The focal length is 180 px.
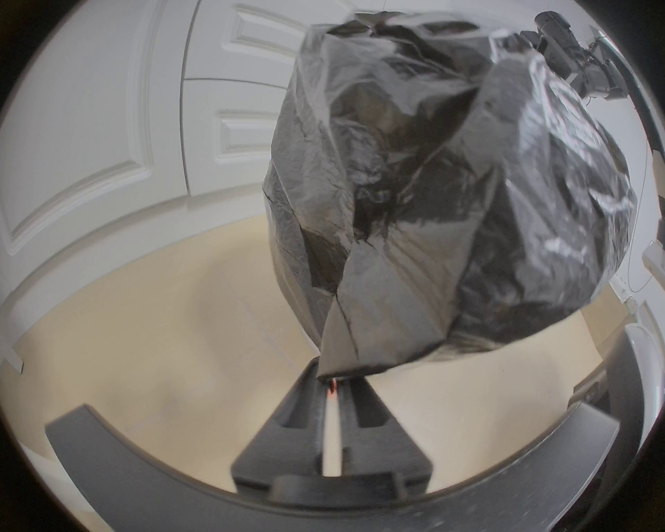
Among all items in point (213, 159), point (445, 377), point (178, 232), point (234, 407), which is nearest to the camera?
point (234, 407)

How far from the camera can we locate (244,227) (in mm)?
345

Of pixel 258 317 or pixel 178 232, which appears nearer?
pixel 258 317

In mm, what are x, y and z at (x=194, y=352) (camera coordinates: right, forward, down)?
(-156, 161, 97)

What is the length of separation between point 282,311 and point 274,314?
0.037ft

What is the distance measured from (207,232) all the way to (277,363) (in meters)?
0.282

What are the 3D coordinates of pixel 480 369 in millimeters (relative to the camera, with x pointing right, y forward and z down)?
(240, 210, 166)

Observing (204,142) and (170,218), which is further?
(170,218)

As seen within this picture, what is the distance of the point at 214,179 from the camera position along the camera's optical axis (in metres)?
0.258

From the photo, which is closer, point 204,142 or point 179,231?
point 204,142

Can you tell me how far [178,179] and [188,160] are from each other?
0.034m

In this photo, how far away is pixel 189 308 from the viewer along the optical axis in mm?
194

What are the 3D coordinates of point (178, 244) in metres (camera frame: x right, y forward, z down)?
(-0.281, 0.266, -0.040)

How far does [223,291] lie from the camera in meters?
0.228

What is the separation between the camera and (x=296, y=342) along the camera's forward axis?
0.205m

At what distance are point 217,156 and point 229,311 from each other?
250 mm

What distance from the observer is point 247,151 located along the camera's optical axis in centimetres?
27.2

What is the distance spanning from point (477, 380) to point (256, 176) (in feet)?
1.730

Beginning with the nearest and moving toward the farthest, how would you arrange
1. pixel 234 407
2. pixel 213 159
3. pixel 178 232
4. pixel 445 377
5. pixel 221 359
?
pixel 234 407 → pixel 221 359 → pixel 445 377 → pixel 213 159 → pixel 178 232

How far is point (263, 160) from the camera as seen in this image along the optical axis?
1.008 feet

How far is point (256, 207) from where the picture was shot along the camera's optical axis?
1.220 ft

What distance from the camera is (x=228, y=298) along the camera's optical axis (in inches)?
8.79

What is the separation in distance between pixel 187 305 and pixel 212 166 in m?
0.225
